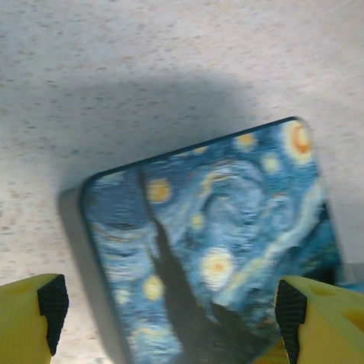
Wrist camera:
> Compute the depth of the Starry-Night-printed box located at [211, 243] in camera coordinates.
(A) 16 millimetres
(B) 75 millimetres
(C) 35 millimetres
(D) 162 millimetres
D
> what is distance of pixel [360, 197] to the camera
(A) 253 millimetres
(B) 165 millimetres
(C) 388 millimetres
C
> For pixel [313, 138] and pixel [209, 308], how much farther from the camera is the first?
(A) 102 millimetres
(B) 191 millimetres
B
